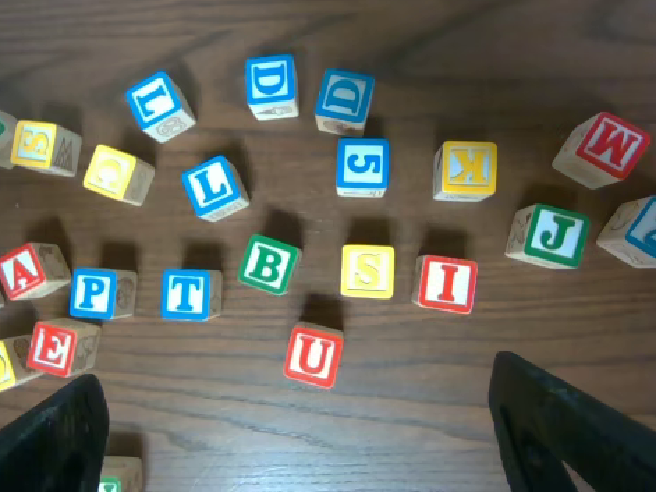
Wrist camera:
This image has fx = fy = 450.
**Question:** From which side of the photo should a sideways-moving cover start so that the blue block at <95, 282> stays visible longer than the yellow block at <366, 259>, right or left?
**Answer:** right

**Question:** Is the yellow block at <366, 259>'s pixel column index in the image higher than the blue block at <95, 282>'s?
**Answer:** yes

